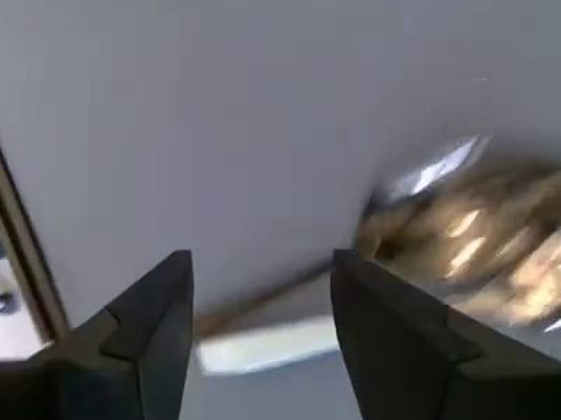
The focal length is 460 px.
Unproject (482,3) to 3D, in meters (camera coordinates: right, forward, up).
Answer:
(0.067, 0.159, 0.069)

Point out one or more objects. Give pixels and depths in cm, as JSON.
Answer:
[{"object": "blurred spoon", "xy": [477, 228], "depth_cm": 17.5}]

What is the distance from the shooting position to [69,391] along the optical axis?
1.55 inches

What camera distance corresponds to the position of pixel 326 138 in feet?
0.591

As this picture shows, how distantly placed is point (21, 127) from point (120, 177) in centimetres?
5.9

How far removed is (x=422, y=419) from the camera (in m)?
0.077

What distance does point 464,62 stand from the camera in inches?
6.48

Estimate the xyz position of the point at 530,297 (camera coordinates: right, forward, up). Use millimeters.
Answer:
(88, 175, -31)

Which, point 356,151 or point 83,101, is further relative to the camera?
point 83,101

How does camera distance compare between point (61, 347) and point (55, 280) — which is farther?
point (55, 280)

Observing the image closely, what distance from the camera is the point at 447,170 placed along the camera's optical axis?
17.3 cm

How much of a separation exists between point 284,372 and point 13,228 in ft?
0.504

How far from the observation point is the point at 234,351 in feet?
0.673

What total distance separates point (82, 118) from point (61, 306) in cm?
9.9

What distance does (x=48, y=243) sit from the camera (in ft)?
0.729

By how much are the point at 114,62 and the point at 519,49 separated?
15.5 cm

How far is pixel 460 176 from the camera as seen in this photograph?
0.566 ft

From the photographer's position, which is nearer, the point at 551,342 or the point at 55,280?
the point at 551,342
